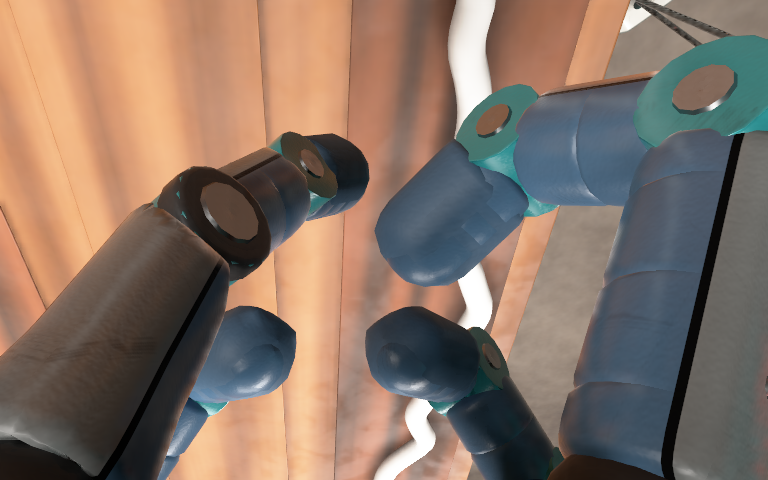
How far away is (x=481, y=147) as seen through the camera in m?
0.084

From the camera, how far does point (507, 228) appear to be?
0.087 m

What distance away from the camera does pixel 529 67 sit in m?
0.243

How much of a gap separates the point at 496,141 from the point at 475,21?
5.89 inches

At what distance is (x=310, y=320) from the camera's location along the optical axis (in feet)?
1.127

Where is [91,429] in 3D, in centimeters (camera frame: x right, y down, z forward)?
(-2.3, 1.5, 4.8)

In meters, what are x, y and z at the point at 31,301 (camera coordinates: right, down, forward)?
(-0.181, 0.032, 0.320)

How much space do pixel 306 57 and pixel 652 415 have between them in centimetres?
21.4

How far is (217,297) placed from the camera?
0.069 metres

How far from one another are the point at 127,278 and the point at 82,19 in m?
0.199

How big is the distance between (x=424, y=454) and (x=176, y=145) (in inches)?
10.71

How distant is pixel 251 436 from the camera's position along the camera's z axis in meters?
0.418

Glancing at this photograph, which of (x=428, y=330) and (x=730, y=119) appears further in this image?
(x=428, y=330)

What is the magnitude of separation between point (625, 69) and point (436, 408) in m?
1.105

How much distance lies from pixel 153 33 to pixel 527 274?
0.210 m

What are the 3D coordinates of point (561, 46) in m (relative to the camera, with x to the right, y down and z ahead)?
(0.068, -0.074, 0.238)

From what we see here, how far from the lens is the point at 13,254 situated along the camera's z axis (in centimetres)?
29.7

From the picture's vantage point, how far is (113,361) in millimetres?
53

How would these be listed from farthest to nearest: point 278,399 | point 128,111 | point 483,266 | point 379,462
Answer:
point 379,462 > point 278,399 > point 483,266 > point 128,111

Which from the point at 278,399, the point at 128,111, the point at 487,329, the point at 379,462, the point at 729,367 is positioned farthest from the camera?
the point at 379,462

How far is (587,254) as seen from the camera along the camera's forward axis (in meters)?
1.399

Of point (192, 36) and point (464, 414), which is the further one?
point (192, 36)

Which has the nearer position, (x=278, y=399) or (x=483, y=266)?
(x=483, y=266)
